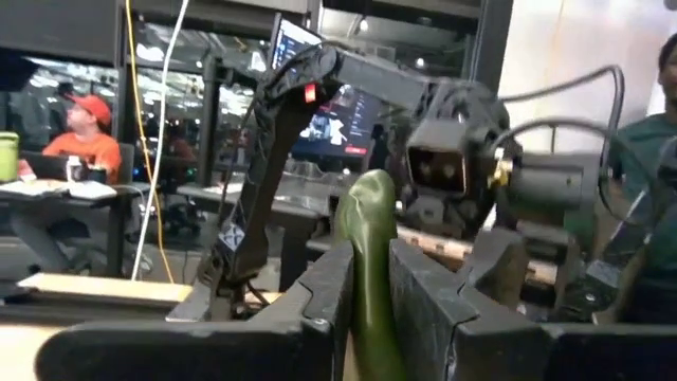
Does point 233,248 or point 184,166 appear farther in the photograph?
point 184,166

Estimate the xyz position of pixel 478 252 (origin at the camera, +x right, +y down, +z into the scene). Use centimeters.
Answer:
(8.8, 3.8, 21.9)

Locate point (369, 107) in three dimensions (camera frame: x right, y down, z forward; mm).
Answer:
(108, -333, 1325)

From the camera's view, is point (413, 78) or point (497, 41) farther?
point (497, 41)

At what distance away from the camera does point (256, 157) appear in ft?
1.59

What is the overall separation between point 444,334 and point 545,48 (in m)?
3.51

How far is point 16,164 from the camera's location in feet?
5.94

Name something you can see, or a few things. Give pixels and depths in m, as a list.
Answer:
- green cucumber (368, 238): 0.099 m

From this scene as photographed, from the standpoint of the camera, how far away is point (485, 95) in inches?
12.49

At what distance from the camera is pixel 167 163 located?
3179mm

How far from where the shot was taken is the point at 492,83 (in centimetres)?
48.5

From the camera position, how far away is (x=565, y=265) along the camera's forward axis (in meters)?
0.23

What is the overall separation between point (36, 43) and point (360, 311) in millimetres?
3866

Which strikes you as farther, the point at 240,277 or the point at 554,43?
the point at 554,43

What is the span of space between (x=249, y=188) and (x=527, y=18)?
3.24 m

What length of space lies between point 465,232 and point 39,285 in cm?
71.9

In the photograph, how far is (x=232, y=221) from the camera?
20.23 inches

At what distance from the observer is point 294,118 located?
468 mm
